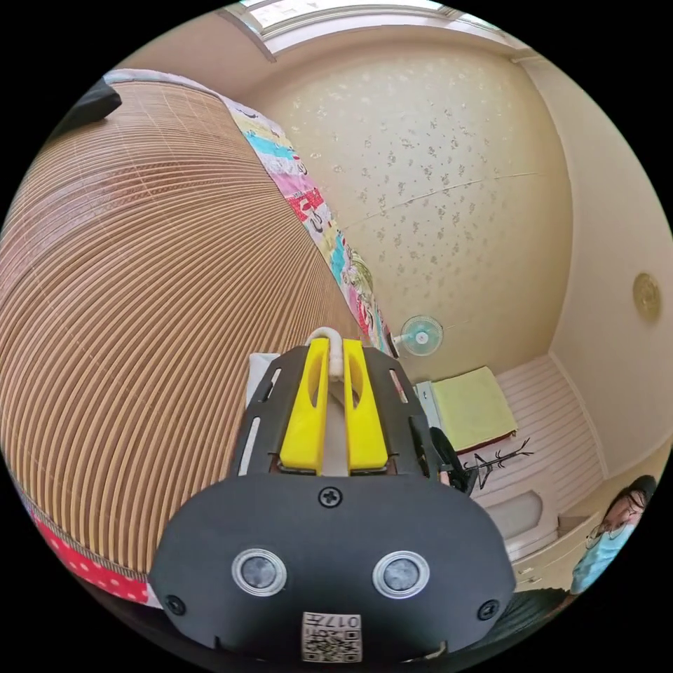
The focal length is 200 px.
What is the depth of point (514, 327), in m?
2.02
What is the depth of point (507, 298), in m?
1.77
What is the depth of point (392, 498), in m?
0.04
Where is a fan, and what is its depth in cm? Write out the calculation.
Location: (421, 335)
Endpoints: (403, 324), (435, 350)
Size in the image = √((435 − 403)² + (350 − 324)²) = 41 px
Physical size ≈ 38.4 cm
Depth = focal length × physical size / size in the image = 200 × 38.4 / 41 = 187.3 cm
